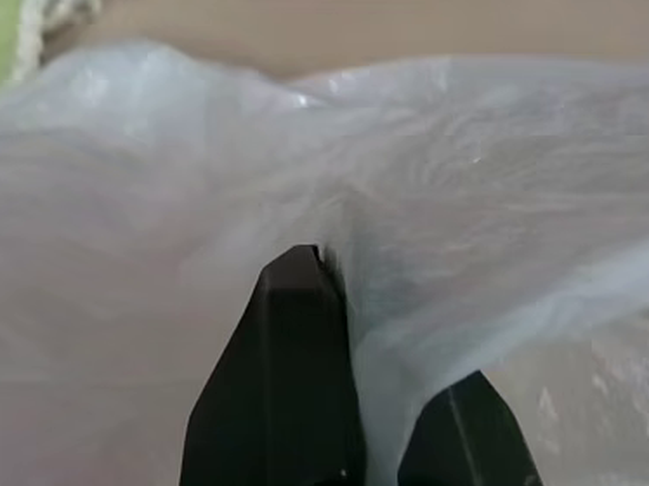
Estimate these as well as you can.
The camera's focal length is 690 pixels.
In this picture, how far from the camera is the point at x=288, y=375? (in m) ~0.06 meters
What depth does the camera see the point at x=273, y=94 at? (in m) ~0.24 meters
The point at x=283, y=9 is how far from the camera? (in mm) ~298 millimeters
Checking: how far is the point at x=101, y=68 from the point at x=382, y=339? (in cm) ~22 centimeters
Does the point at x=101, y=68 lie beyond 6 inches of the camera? yes
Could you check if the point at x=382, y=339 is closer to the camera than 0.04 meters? no
